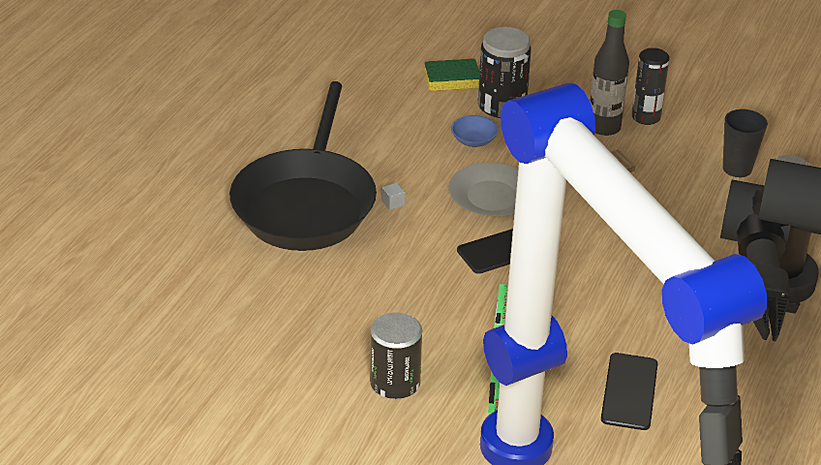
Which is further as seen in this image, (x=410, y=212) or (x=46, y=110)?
(x=46, y=110)

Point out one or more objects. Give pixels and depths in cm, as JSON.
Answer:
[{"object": "jar", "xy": [502, 69], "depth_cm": 285.3}, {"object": "sponge", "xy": [451, 75], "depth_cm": 298.3}]

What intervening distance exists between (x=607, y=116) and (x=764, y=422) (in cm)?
72.1

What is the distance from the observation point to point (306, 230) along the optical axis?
2.662 m

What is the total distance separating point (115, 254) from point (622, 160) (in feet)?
2.867

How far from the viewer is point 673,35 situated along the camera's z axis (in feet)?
10.345

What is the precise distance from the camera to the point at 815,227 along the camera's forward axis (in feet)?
7.769

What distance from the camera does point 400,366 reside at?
2325 millimetres

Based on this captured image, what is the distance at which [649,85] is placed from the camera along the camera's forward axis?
2862mm

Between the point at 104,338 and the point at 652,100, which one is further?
the point at 652,100

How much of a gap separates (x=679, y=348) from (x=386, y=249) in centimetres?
49.6

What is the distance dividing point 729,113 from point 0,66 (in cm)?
132.6

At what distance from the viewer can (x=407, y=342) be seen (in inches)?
90.75

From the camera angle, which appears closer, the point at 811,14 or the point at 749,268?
the point at 749,268

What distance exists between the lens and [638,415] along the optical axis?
7.696 ft

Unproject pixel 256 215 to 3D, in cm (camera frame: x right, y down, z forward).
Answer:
(-25.4, -2.8, 268.8)

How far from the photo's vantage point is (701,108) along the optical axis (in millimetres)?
2964

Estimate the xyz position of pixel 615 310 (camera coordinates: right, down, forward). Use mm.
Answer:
(317, 121, 2532)
